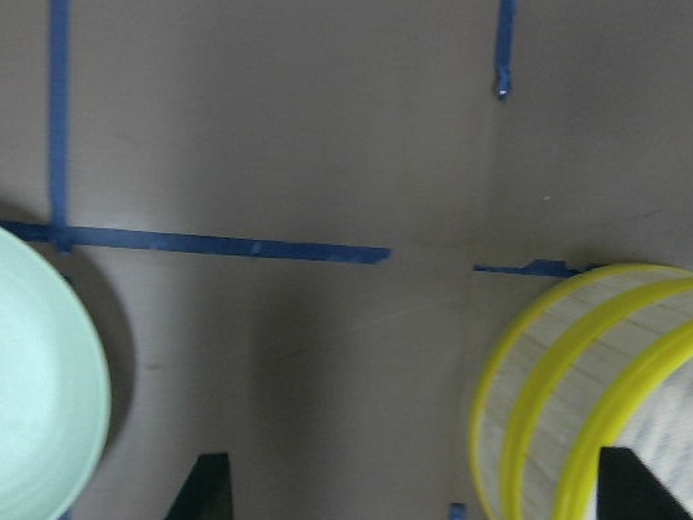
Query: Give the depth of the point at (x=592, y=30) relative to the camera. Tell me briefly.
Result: Depth: 345 mm.
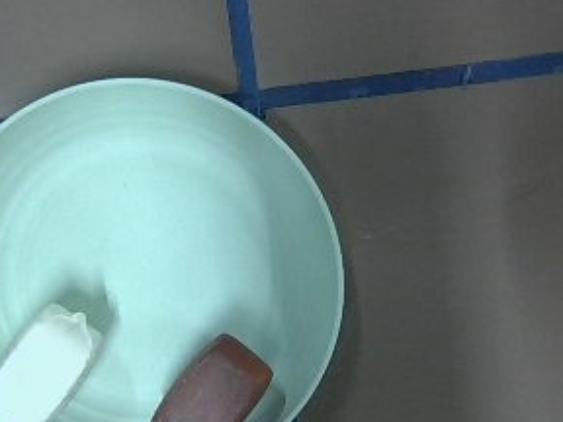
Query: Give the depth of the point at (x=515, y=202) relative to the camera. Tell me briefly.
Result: Depth: 461 mm.
